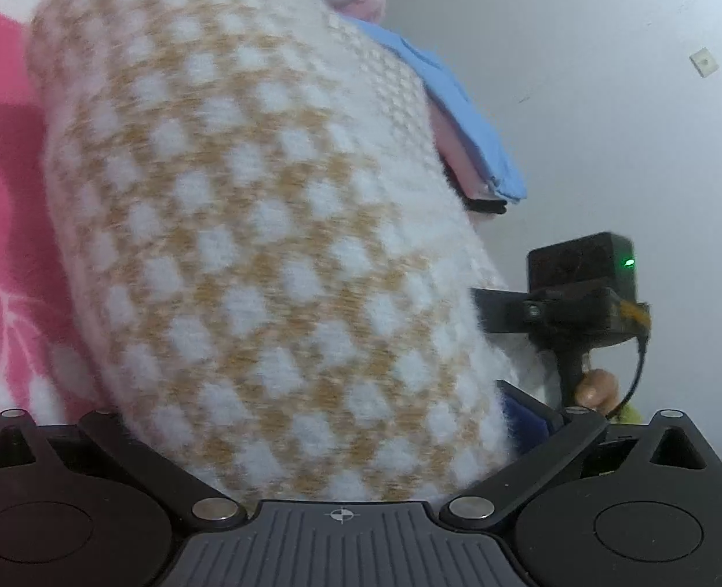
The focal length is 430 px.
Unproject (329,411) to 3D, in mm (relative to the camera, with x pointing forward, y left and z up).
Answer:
(84, 6, -23)

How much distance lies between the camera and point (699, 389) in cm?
111.9

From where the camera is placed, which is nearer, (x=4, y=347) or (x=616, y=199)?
(x=4, y=347)

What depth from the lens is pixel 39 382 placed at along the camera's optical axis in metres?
0.10

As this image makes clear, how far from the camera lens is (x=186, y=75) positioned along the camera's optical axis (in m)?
0.09

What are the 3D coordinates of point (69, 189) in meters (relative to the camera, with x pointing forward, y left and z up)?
(0.083, 0.068, 0.024)

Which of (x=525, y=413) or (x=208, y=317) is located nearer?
(x=208, y=317)

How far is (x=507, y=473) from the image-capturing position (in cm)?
7.3

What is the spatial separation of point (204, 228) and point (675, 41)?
1.61m

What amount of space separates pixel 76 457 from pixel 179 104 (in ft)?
0.27

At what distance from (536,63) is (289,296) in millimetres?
1492

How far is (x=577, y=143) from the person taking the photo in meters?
1.21

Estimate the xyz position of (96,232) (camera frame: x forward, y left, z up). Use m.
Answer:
(0.081, 0.057, 0.013)

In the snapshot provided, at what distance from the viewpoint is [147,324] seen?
0.08 meters

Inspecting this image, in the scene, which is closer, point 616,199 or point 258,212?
point 258,212

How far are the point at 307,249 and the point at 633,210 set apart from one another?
140.7cm

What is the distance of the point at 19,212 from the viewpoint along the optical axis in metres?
0.11

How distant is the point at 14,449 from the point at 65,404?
34 mm

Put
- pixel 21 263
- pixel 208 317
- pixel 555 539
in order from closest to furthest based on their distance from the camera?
1. pixel 555 539
2. pixel 208 317
3. pixel 21 263

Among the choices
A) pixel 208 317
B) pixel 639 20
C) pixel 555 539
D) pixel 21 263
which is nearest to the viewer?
pixel 555 539

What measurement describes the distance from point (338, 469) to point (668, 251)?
1.44 m

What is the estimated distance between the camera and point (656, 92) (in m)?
1.04

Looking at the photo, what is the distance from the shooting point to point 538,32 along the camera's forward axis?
46.76 inches
